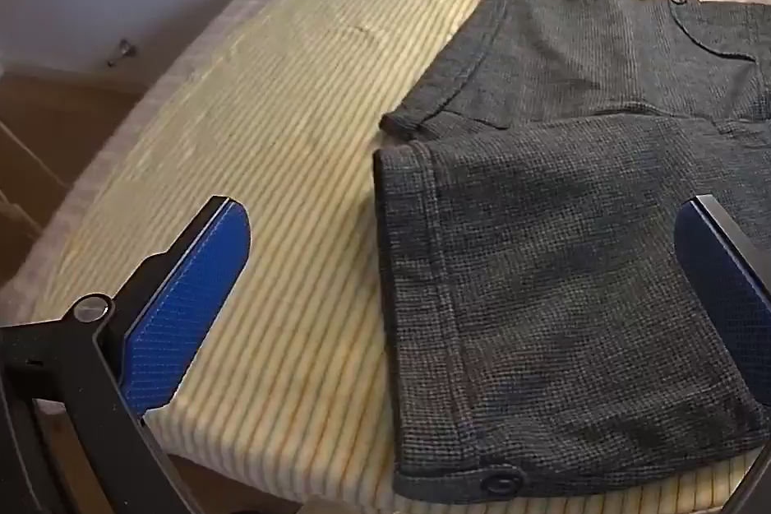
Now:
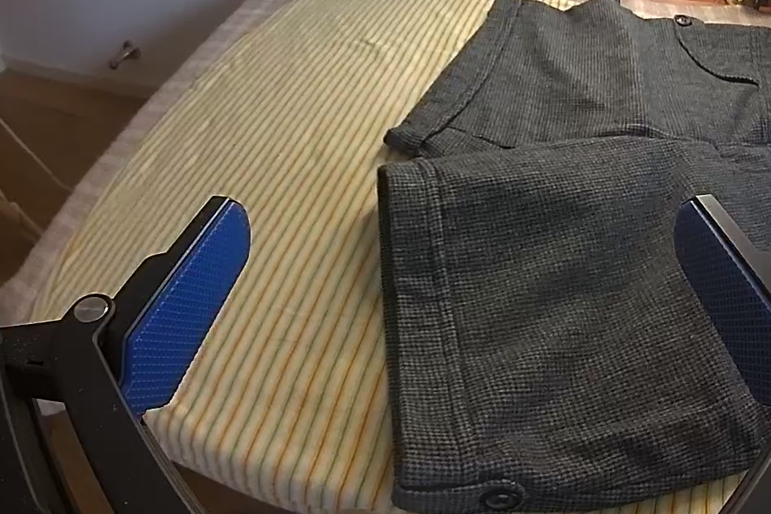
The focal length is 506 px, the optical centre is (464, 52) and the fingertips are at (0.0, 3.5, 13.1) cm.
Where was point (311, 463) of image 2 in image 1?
[311, 452]
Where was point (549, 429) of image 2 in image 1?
[550, 412]
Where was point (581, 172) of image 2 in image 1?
[577, 151]
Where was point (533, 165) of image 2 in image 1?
[528, 145]
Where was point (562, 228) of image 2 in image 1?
[559, 207]
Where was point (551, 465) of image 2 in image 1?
[554, 448]
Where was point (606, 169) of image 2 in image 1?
[602, 147]
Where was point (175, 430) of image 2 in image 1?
[177, 423]
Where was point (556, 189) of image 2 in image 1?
[553, 168]
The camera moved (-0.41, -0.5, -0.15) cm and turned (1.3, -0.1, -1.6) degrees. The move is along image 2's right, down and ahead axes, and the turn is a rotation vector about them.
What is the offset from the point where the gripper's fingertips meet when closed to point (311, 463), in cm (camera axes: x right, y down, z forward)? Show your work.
Match in image 1: (311, 452)
Lens distortion: large, but it has little effect on this depth
Without the rotation = (311, 452) rotated by (-1.3, 0.1, 1.6) degrees = (298, 466)
Shift in x = 298 - 311 = -13 px
Pixels from centre = 298 - 464 = -166 px
Depth = (focal length * move right - pixels from centre * move ahead) / shift = (506 * (-0.41) - (-166) * (-0.15)) / (-13) = (-207.46 - 24.9) / (-13) = -232.36 / (-13) = 17.9 cm
Right of the camera ~ -7.5 cm
Down from the camera ~ 20.2 cm
From the fingertips = (right, down, depth) - fingertips = (-7.5, 20.2, 17.9) - (0.0, 3.5, 13.1) = (-7.5, 16.7, 4.8) cm
Would closing now pinch that exact spot? no
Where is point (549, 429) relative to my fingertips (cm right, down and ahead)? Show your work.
Match in image 1: (550, 412)
Lens distortion: too large to triangulate
Depth ~ 19.1 cm
Right of the camera ~ 4.1 cm
Down from the camera ~ 18.1 cm
From the fingertips = (right, down, depth) - fingertips = (4.1, 18.1, 19.1) - (0.0, 3.5, 13.1) = (4.1, 14.6, 6.0) cm
Would closing now pinch that exact spot? no
